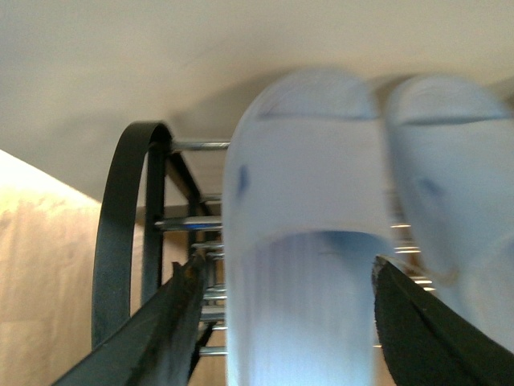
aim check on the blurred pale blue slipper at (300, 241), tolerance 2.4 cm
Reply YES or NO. NO
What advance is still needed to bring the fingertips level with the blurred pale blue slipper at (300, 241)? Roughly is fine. The blurred pale blue slipper at (300, 241) is 8 cm ahead.
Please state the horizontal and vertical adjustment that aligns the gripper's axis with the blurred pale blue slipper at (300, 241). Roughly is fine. The sideways and vertical offset from the gripper's axis to the blurred pale blue slipper at (300, 241) is 2 cm to the right and 5 cm down.
